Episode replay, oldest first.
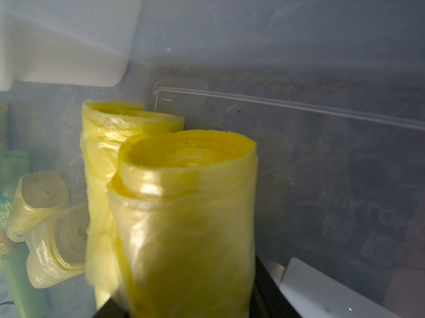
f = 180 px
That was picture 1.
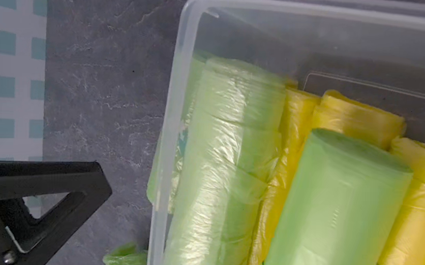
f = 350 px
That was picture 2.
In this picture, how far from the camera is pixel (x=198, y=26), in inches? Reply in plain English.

I'd say 8.0 inches.

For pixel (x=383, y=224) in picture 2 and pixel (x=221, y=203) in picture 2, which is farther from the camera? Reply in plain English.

Pixel (x=221, y=203) in picture 2, I'd say.

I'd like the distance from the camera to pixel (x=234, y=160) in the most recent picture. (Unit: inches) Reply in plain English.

Close to 7.2 inches.

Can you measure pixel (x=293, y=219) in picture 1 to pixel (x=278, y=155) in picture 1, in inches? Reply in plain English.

Somewhere around 1.2 inches.

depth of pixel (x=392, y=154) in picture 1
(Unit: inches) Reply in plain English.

Approximately 2.8 inches.

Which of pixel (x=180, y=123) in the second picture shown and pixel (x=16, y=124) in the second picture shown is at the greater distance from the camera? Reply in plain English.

Pixel (x=16, y=124) in the second picture shown is further.

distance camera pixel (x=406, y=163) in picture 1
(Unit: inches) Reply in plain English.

Approximately 2.8 inches.

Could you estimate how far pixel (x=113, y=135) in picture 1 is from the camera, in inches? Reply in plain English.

Depth: 3.0 inches.

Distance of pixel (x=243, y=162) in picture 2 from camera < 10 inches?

Yes

